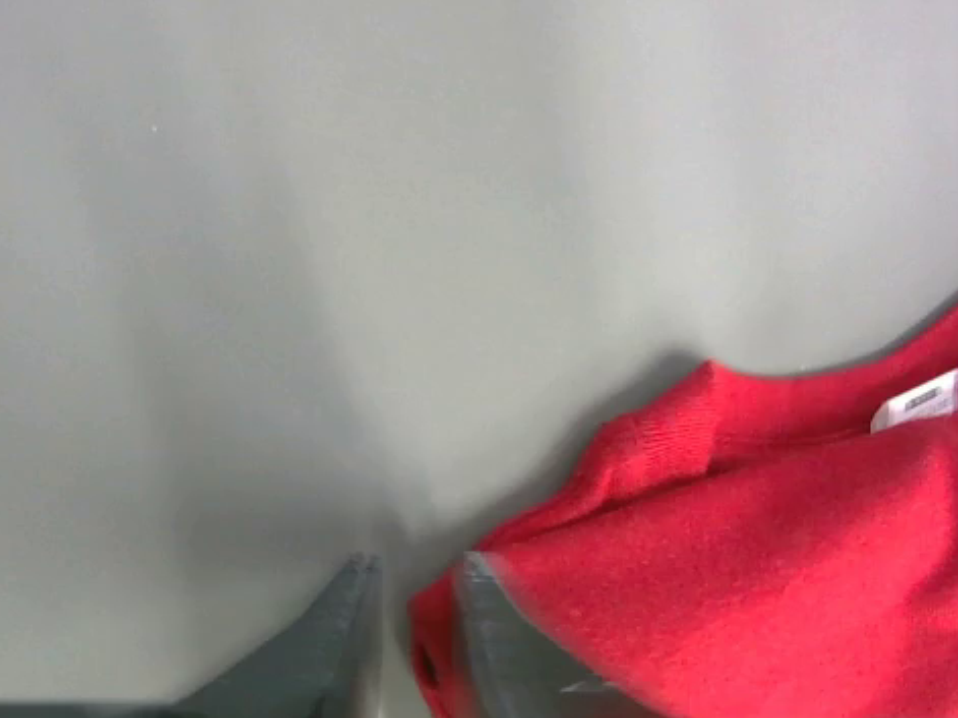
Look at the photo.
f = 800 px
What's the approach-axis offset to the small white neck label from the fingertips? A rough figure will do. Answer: 0.07 metres.
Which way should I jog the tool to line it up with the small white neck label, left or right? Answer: Right.
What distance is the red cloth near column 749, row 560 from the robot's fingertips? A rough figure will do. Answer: 0.07 metres.
